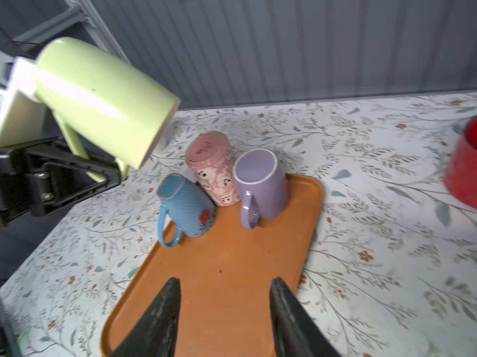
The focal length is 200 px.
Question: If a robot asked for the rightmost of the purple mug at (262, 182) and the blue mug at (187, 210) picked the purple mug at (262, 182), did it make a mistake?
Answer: no

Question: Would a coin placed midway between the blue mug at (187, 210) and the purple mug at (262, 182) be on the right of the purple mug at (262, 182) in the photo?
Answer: no

